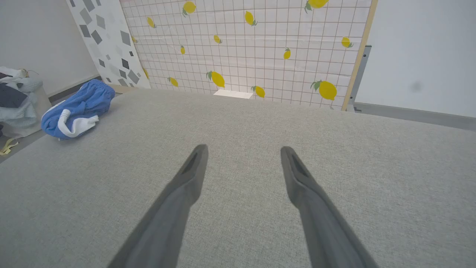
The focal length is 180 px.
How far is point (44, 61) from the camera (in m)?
1.374
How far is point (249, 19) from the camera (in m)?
0.794
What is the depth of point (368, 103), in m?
0.955
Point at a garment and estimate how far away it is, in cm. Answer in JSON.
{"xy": [76, 109], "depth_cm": 39.0}
